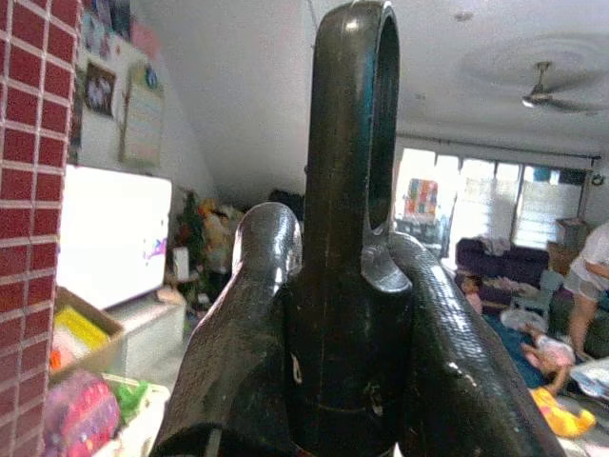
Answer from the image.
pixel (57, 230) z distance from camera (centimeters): 53.6
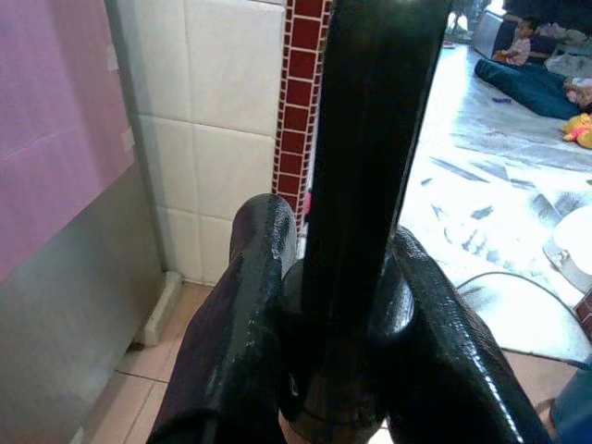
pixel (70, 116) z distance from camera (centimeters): 51.6
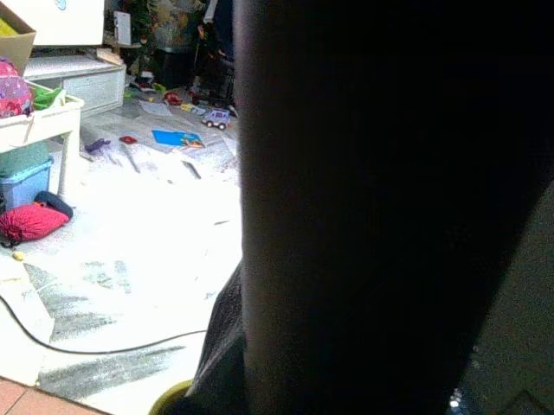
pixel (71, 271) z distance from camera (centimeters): 104.9
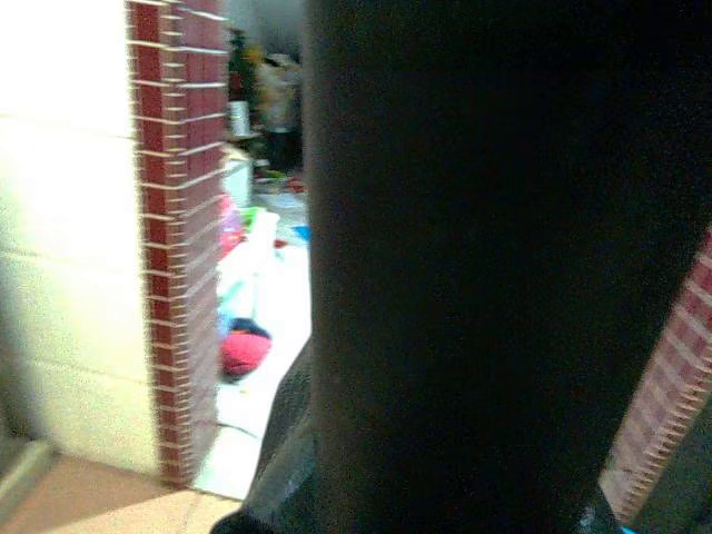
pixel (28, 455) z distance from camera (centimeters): 90.2
